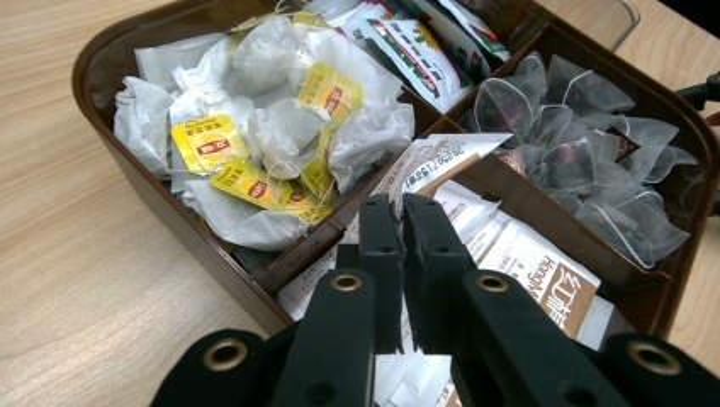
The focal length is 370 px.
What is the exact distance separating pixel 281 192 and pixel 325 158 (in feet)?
0.082

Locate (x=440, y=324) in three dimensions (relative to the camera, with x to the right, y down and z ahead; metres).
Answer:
(0.017, 0.025, 0.077)

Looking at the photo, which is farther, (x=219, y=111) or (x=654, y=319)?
(x=219, y=111)

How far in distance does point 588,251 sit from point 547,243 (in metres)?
0.018

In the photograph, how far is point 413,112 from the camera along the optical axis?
0.194 metres

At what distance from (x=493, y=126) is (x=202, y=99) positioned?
0.511ft

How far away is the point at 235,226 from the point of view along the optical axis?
139 millimetres

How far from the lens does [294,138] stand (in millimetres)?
159

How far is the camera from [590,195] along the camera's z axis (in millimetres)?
199

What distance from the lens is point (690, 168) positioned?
8.23 inches

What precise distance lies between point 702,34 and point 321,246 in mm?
497

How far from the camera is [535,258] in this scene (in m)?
0.175

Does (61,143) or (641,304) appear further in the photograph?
(61,143)

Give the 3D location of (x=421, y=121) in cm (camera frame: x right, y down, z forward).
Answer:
(3.2, -4.3, 19.4)

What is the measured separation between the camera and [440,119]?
0.185m

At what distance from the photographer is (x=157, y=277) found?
171 millimetres

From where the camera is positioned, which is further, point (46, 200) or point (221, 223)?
point (46, 200)
